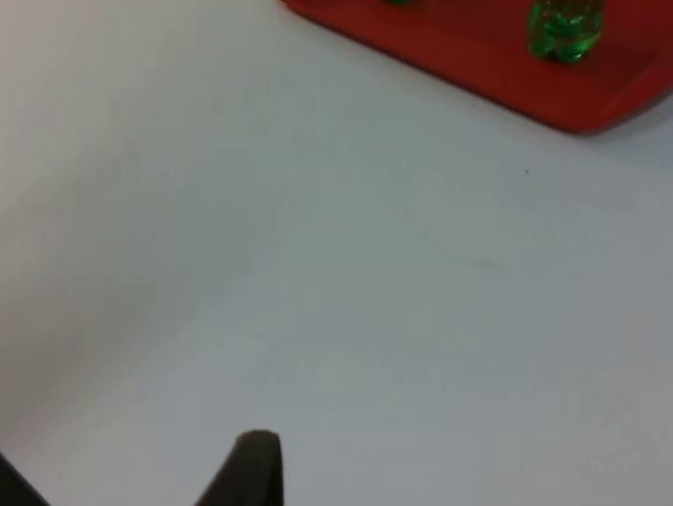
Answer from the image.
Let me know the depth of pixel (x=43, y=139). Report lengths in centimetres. 62.2 centimetres
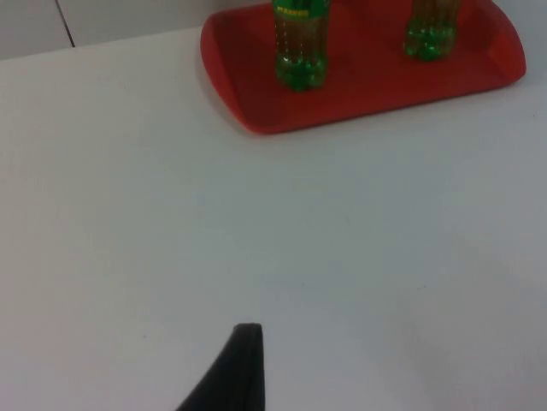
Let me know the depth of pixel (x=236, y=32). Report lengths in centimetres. 68.3 centimetres
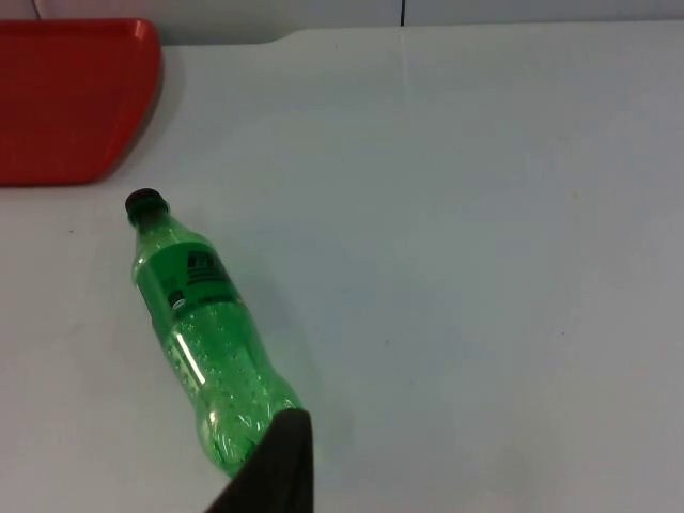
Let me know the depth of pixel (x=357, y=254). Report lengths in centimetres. 51.2 centimetres
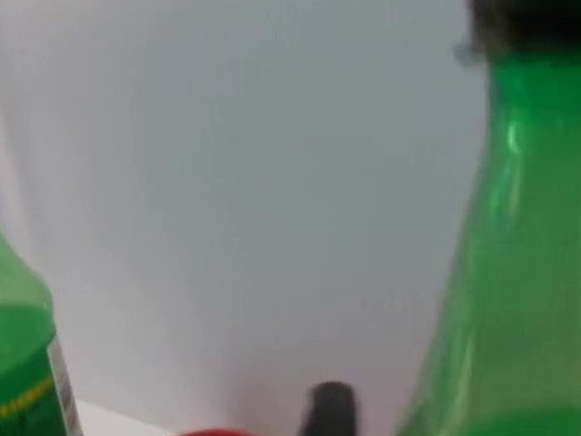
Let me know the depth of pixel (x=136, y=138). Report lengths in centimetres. 35.4 centimetres
